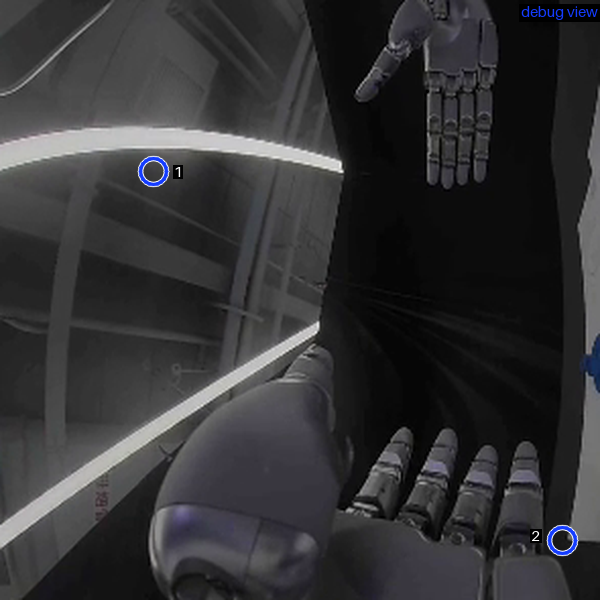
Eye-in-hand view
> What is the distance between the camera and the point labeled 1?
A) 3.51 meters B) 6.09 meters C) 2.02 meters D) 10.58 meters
C
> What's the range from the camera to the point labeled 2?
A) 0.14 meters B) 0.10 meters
A
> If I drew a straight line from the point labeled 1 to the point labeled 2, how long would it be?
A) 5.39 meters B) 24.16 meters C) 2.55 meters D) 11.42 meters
C
